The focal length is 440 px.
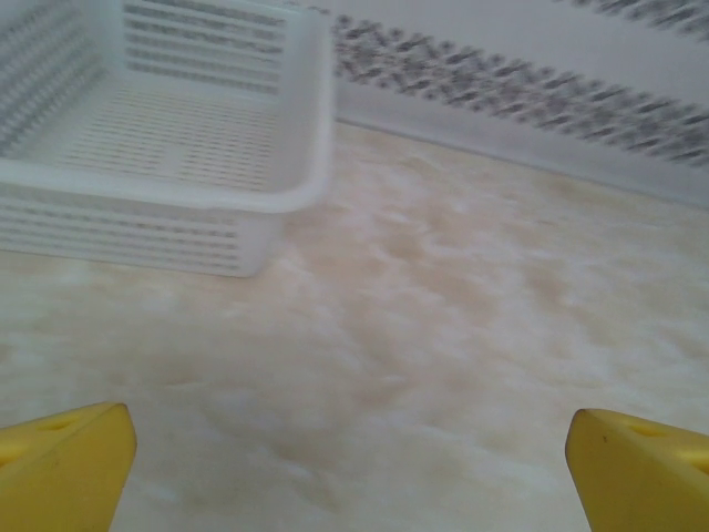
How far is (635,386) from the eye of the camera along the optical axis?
0.33 meters

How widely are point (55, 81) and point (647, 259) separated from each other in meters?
0.60

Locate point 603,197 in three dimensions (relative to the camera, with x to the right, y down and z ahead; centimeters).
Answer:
(30.9, -8.7, 52.2)

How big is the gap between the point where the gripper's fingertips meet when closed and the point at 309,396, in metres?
0.18

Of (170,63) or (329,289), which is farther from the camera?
(170,63)

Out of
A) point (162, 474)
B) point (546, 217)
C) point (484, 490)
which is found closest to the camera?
point (162, 474)

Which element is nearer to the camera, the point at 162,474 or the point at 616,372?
the point at 162,474

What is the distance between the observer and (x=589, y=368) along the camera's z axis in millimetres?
331

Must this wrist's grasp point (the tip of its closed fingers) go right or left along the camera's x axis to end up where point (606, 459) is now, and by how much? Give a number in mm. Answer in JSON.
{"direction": "right", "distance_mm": 48}

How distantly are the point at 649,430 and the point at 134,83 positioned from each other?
548 millimetres

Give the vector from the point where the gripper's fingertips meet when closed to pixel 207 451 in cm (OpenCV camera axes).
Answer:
(-7.7, 6.5, 14.3)

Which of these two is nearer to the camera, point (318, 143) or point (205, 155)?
point (318, 143)

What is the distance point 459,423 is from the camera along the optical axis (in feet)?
0.91

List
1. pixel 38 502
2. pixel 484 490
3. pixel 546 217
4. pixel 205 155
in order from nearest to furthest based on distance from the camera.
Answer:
pixel 38 502 → pixel 484 490 → pixel 205 155 → pixel 546 217

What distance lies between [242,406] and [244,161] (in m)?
0.25

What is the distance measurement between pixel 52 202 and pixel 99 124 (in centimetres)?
22.1

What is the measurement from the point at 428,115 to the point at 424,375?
0.37 meters

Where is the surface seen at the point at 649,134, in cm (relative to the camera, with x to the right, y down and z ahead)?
(37.4, -16.7, 53.3)

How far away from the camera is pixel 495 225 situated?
43.7 centimetres

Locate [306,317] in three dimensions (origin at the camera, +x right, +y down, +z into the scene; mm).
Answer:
(-29, 34, 313)

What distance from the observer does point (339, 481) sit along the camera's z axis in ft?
0.78

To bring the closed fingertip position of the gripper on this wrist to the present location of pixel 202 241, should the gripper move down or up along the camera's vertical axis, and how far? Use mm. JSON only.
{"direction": "up", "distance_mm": 52}

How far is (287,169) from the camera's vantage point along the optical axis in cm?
36.7

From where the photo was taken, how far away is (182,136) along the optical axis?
431 millimetres

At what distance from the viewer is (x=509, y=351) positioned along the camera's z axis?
0.33m

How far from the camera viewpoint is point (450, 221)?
0.43m

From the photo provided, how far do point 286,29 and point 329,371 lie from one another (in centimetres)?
37.7
